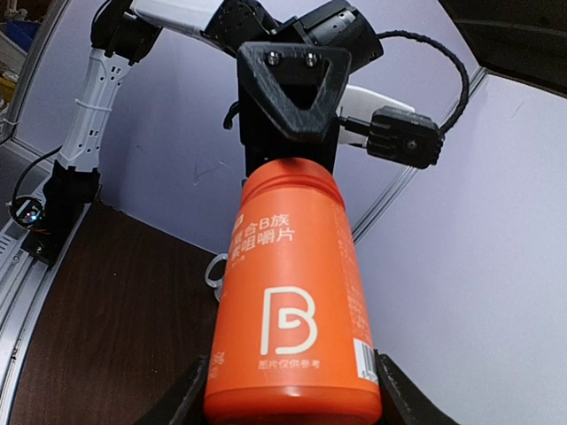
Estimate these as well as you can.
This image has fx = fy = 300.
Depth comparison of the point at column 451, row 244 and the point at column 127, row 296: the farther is the point at column 451, row 244.
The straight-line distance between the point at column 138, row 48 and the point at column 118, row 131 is 298 mm.
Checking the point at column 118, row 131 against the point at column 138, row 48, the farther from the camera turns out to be the point at column 118, row 131.
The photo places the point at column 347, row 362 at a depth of 71 mm.
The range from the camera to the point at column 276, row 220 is 107 mm.
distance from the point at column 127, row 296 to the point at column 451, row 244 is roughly 743 mm
